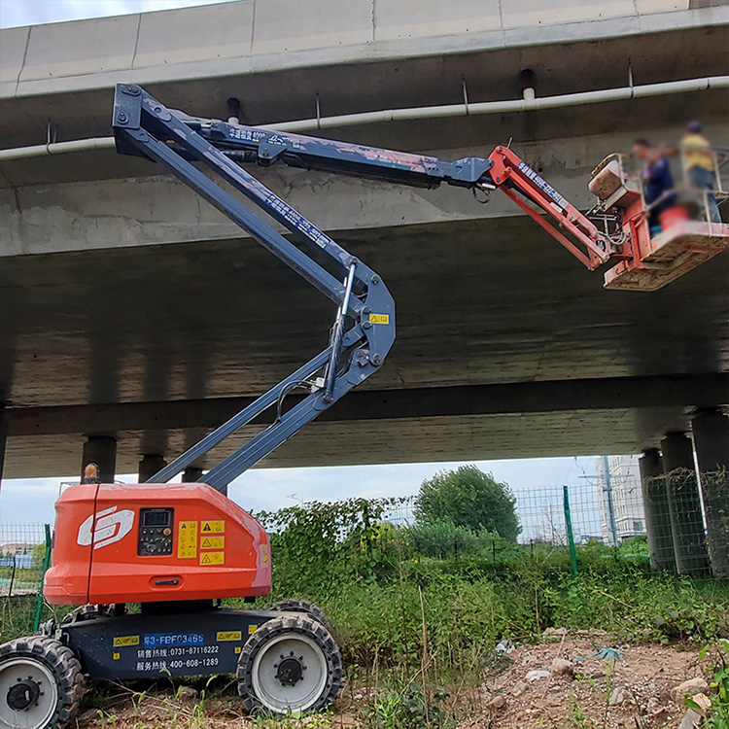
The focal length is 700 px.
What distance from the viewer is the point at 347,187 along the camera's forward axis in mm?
9391

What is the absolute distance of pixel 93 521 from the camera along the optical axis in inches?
237

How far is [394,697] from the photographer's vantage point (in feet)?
16.3

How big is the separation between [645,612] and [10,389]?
15.6 m

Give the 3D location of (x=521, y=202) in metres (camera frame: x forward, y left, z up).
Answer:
(7.79, -1.75, 1.80)

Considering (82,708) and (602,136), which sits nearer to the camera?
(82,708)

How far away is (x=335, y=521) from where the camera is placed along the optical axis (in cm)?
1179

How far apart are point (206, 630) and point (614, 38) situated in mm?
7625

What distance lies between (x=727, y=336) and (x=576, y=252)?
9.88 metres

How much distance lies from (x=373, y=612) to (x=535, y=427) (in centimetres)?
1657

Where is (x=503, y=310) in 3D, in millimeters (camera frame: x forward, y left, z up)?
(12891, -2550, 993)

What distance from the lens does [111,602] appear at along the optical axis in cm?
591

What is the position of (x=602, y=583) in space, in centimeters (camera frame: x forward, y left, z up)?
(1075, -365, -337)

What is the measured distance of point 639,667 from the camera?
645 cm

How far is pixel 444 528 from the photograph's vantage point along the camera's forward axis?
19938 millimetres

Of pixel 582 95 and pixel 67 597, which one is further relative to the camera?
pixel 582 95

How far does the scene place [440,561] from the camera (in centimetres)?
1338

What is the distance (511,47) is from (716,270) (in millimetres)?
5470

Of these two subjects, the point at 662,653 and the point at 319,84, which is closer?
the point at 662,653

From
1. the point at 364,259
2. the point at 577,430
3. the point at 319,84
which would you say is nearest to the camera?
the point at 319,84

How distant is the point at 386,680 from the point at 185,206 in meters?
6.52

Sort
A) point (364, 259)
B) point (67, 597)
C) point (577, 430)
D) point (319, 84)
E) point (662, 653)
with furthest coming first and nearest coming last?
point (577, 430) > point (364, 259) > point (319, 84) > point (662, 653) > point (67, 597)

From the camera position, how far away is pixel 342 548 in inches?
463
